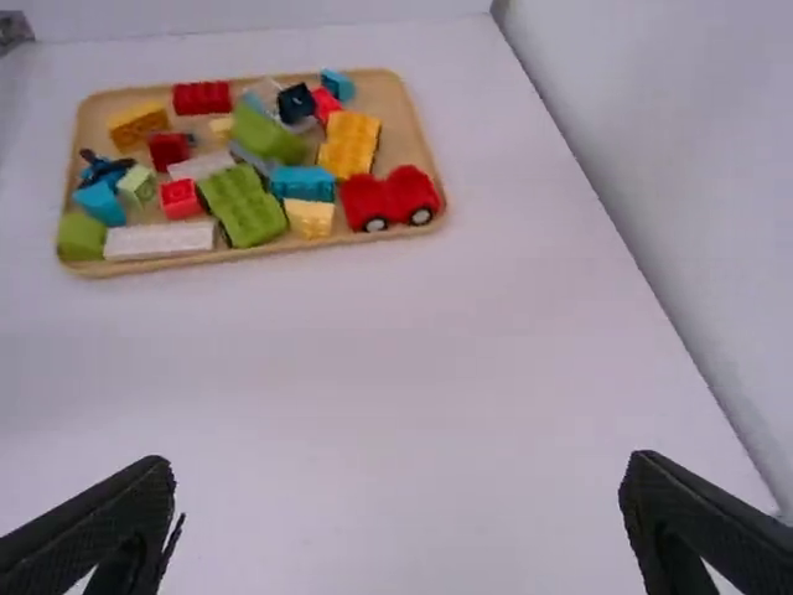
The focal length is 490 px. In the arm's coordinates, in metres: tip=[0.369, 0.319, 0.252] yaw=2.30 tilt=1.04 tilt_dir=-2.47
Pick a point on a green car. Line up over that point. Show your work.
Green car: at (252, 216)
Where the gripper would land: (367, 580)
Error right in the picture ≈ -0.120 m
Error up in the picture ≈ 0.303 m
Picture right, in the arm's axes = (cos(yaw), sin(yaw)) = (cos(2.30), sin(2.30)) = (-0.666, 0.746)
Picture up, in the arm's axes = (-sin(yaw), cos(yaw)) = (-0.746, -0.666)
Move = error right × picture right + error up × picture up = -0.120 × (-0.666, 0.746) + 0.303 × (-0.746, -0.666) = (-0.146, -0.291) m
Target = tip + move = (0.369, 0.319) + (-0.146, -0.291) = (0.223, 0.028) m
Length of the move = √((-0.146)² + (-0.291)²) = 0.326 m
Already lined up (within 0.02 m)? 0.326 ≥ 0.02, so no
